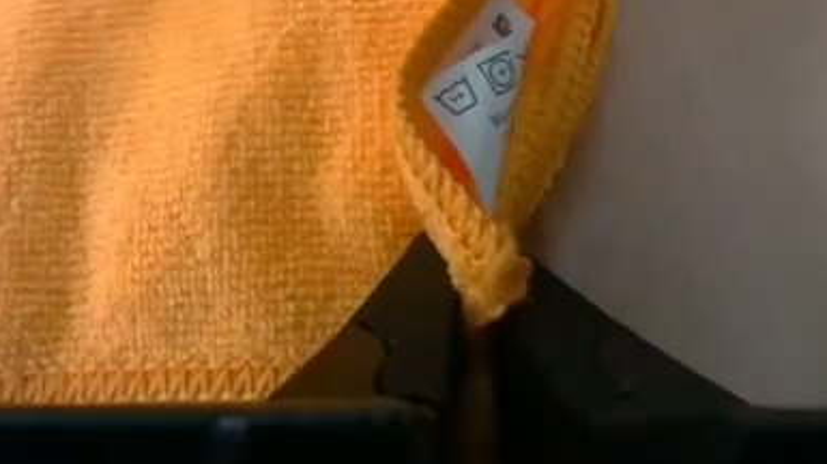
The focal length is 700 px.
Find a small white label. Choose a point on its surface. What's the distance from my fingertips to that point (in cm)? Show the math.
Where the fingertips would meet: pixel (476, 269), depth ~ 11.0 cm
Small white label: pixel (475, 87), depth ~ 11.1 cm
Forward = object depth - fingertip depth = 11.1 - 11.0 = 0.1 cm
Right of the fingertips ~ 0.0 cm
Down from the fingertips ~ -2.9 cm
Straight-line distance = sqrt(forward**2 + right**2 + down**2) = sqrt(0.1**2 + 0.0**2 + (-2.9)**2) = 2.9 cm
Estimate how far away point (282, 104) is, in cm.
12.4
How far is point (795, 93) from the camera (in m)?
0.116
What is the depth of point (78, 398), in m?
0.118
